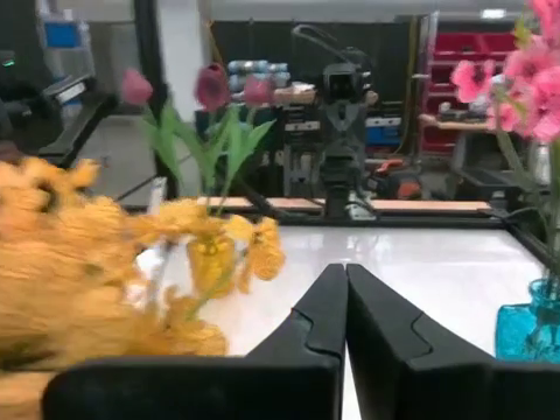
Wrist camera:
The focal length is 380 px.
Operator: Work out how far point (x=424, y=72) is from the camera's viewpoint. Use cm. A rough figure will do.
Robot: 416
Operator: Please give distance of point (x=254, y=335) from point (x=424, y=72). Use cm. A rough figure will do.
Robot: 439
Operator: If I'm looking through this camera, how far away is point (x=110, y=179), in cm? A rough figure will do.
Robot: 407
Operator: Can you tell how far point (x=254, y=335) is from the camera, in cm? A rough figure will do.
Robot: 48
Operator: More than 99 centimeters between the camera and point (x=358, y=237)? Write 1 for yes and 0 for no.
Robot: 0
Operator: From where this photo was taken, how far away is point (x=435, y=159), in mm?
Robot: 4309
